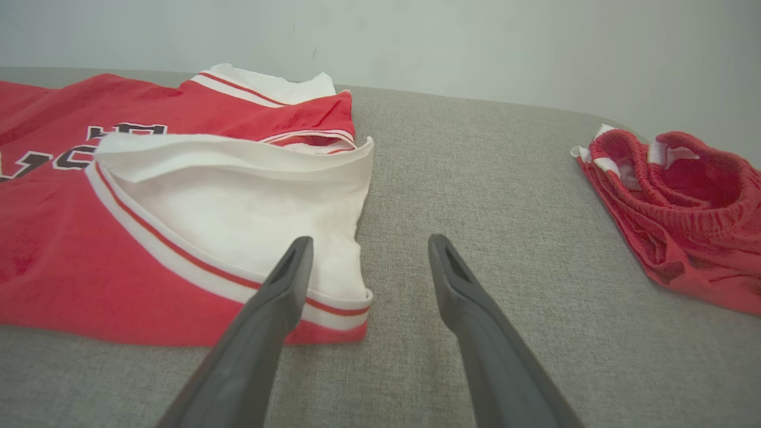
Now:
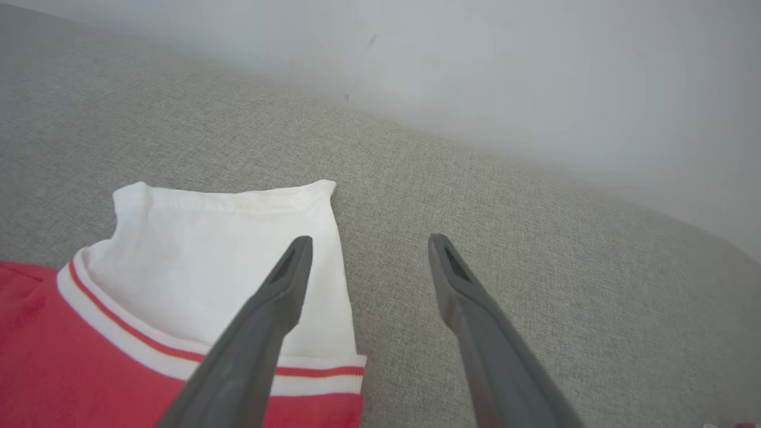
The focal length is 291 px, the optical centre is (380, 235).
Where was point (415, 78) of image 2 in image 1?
[345, 74]
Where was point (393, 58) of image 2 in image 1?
[327, 63]
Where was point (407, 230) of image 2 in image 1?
[356, 101]
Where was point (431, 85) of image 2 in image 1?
[357, 77]
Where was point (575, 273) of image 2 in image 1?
[468, 111]
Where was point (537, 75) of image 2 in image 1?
[425, 53]
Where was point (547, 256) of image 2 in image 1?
[448, 106]
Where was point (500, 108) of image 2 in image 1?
[408, 83]
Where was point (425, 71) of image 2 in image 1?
[351, 67]
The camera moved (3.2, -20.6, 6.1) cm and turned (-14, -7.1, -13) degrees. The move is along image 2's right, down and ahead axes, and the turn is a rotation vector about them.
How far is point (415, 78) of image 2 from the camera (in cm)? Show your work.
Match in image 1: (345, 74)
Lens distortion: small
Without the rotation = (345, 74) rotated by (14, 7.1, 13) degrees = (431, -36)
Shift in y = -36 - 78 = -114 px
Pixels from centre = -36 - 235 = -271 px
Depth = (focal length * move down - pixels from centre * move ahead) / shift = (291 * (-20.6) - (-271) * 6.1) / (-114) = (-5994.6 - (-1653.1)) / (-114) = -4341.5 / (-114) = 38.1 cm
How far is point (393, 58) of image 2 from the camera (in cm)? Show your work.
Match in image 1: (327, 63)
Lens distortion: small
Without the rotation = (327, 63) rotated by (14, 7.1, 13) degrees = (413, -55)
Shift in y = -55 - 58 = -113 px
Pixels from centre = -55 - 235 = -290 px
Depth = (focal length * move down - pixels from centre * move ahead) / shift = (291 * (-20.6) - (-290) * 6.1) / (-113) = (-5994.6 - (-1769)) / (-113) = -4225.6 / (-113) = 37.4 cm
